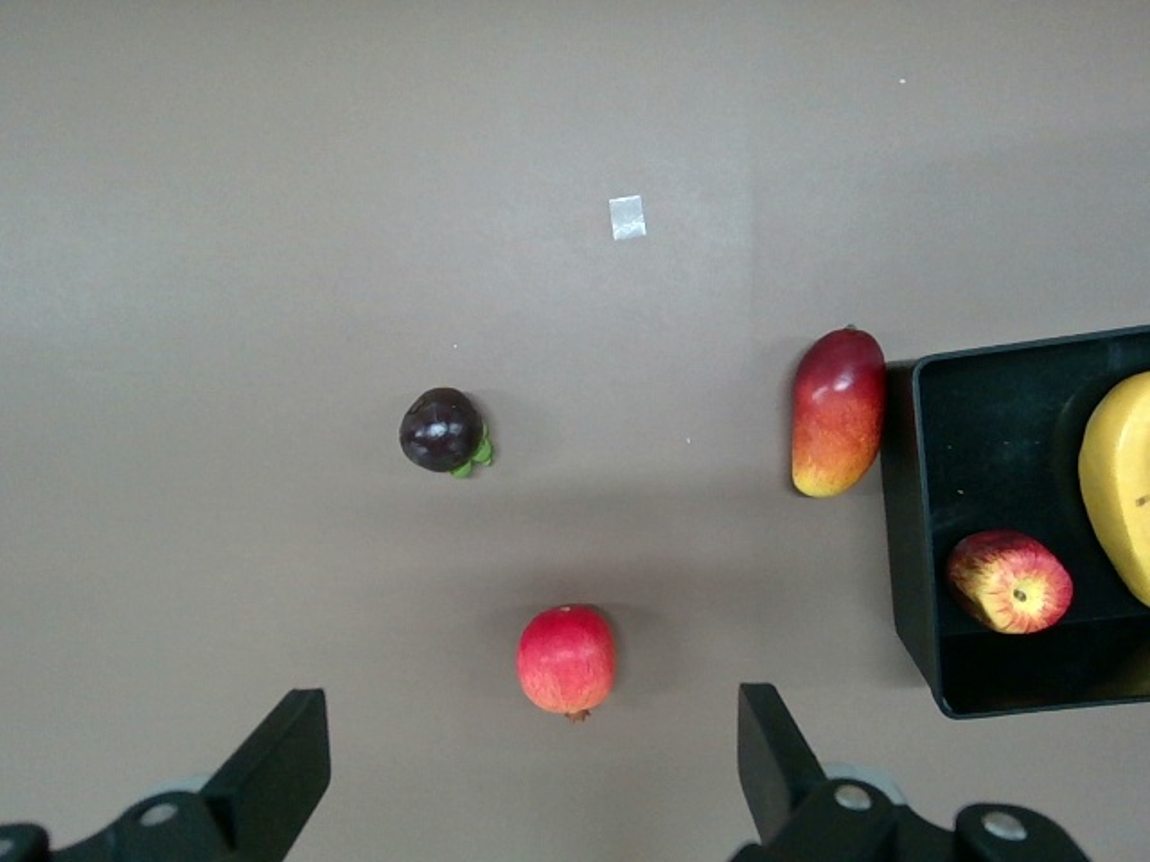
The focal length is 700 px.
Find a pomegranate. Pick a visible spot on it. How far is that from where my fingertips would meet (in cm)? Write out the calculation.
Where the fingertips would meet: at (536, 701), depth ~ 16.4 cm
Pomegranate: at (566, 659), depth ~ 50.1 cm
Ahead = object depth - fingertip depth = 50.1 - 16.4 = 33.7 cm
Right of the fingertips ~ 0.0 cm
Down from the fingertips ~ 9.7 cm
Distance = sqrt(ahead**2 + right**2 + down**2) = sqrt(33.7**2 + 0.0**2 + 9.7**2) = 35.1 cm
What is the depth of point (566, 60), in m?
0.50
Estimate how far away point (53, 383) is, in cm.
56.8
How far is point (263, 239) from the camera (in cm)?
53.9
